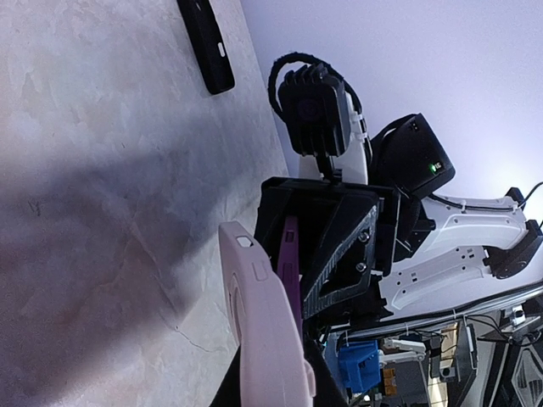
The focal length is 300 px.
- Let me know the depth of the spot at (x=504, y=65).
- 522mm
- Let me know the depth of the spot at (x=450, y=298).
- 718mm
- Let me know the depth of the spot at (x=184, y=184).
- 226mm
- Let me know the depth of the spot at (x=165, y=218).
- 192mm
